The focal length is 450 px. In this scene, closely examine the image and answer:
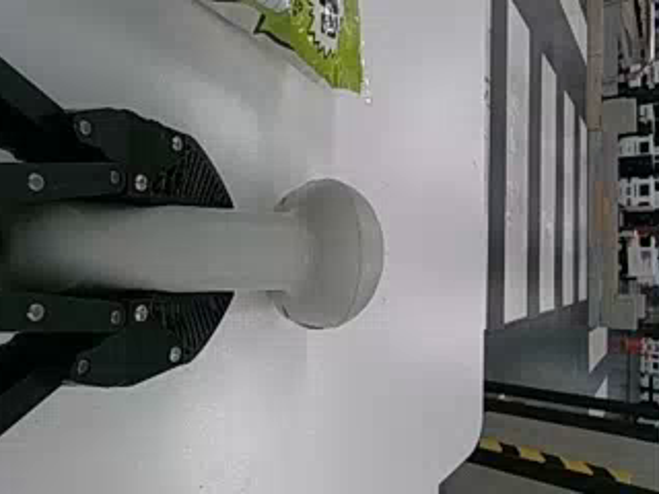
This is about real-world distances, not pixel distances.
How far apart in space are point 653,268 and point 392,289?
9.237m

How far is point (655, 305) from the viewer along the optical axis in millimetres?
11801

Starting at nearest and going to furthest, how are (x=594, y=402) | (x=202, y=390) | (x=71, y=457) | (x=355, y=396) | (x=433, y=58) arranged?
(x=71, y=457)
(x=202, y=390)
(x=355, y=396)
(x=433, y=58)
(x=594, y=402)

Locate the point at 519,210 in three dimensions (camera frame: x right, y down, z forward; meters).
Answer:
(1.401, -0.266, 3.173)

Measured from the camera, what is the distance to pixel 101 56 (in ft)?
0.609

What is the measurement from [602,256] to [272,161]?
685.8 centimetres

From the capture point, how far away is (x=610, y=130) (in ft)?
18.770

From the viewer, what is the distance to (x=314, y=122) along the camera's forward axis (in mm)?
283

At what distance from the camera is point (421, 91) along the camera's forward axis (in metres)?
0.393

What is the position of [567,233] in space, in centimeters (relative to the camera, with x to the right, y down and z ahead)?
(251.7, -14.2, 451.5)

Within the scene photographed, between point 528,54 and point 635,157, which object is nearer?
point 528,54

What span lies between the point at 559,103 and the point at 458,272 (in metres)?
4.551

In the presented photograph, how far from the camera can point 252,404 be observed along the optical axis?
0.247 meters

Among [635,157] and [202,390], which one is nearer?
[202,390]

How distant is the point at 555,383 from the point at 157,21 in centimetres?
468.3

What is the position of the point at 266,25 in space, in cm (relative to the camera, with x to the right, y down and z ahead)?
(-2.9, -10.4, 21.2)

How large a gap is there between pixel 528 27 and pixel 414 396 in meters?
3.810

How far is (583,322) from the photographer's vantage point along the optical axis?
536.7cm

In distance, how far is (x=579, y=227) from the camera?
16.732 ft

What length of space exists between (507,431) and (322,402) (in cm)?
222.7

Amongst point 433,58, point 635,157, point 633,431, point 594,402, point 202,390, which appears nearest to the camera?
point 202,390

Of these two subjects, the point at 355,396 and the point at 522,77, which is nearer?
the point at 355,396

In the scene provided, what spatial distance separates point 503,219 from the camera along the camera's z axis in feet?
9.395
